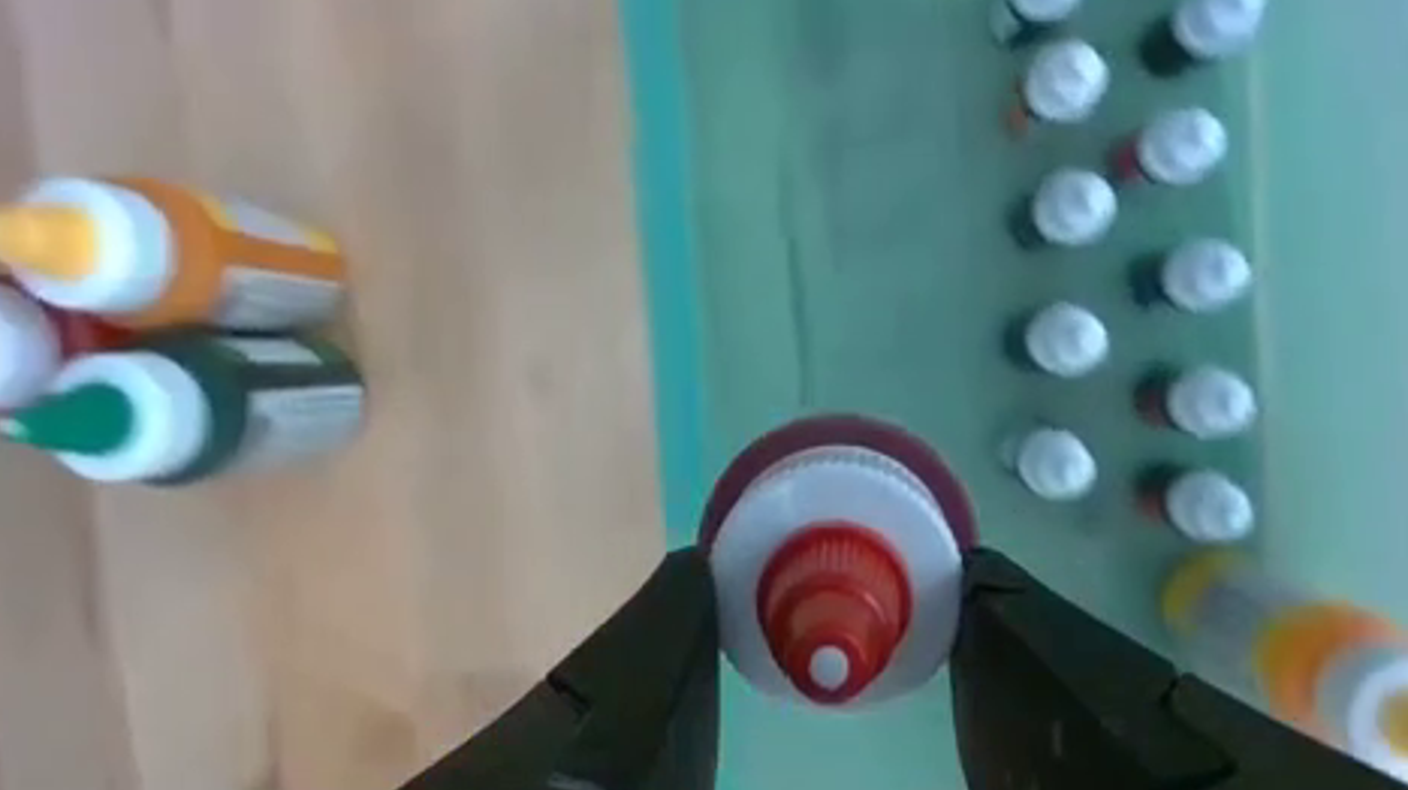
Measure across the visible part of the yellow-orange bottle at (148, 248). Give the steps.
True span ≈ 3.2 cm
Opposite edges: (131, 323), (164, 185)
Span in the image = √((164 - 131)² + (323 - 185)²) = 142 px
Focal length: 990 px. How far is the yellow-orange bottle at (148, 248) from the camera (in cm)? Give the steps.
Distance from the camera = focal length × true span / span in the image = 990 × 3.2 / 142 = 22.3 cm
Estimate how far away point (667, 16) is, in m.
0.289
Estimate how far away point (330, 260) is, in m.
0.286
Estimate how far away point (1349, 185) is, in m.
0.289
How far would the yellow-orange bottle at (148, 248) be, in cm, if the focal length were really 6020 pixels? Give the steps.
Distance from the camera = focal length × true span / span in the image = 6020 × 3.2 / 142 = 135.7 cm
